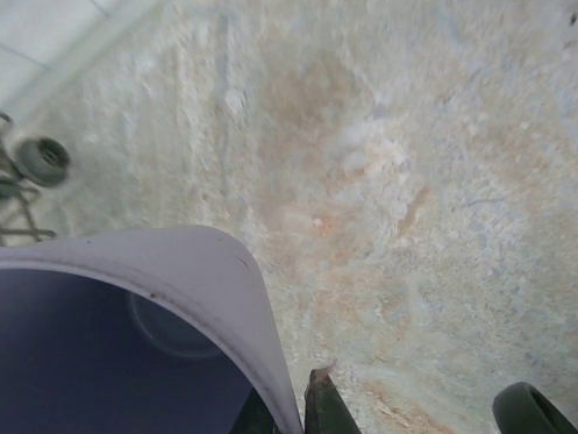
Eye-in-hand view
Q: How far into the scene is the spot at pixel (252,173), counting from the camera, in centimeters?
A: 27 cm
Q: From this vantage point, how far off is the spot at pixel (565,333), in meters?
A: 0.21 m
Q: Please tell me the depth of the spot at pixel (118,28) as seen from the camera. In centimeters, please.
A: 32 cm
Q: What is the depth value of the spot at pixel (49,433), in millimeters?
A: 108 mm
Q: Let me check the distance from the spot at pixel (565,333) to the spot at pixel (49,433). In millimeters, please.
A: 208 mm
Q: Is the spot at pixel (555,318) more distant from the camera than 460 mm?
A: Nope
